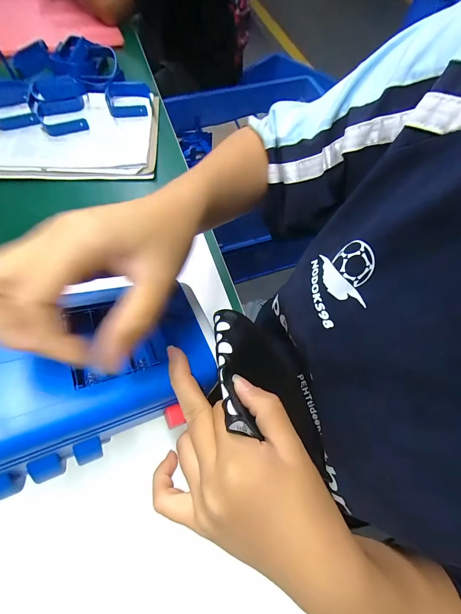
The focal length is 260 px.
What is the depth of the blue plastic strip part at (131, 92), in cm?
49.6
